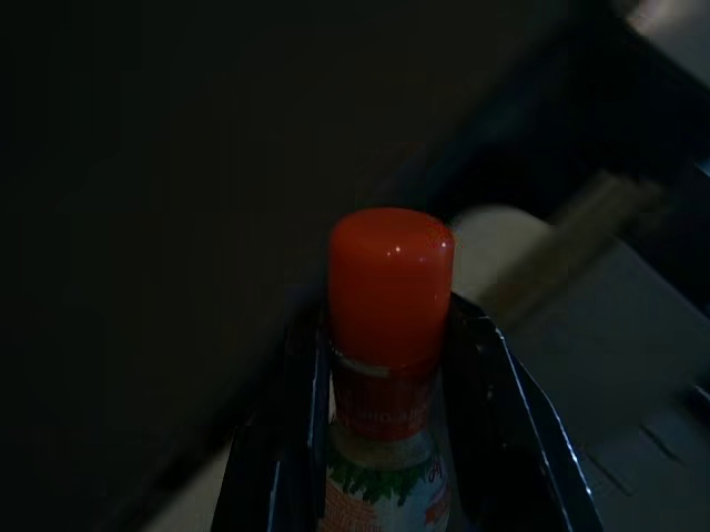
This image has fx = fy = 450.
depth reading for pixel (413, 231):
8 cm.
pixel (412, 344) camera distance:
9 cm.
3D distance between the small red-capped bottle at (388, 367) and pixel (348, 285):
2 cm.
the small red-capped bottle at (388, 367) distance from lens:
9 cm.
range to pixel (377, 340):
8 cm.
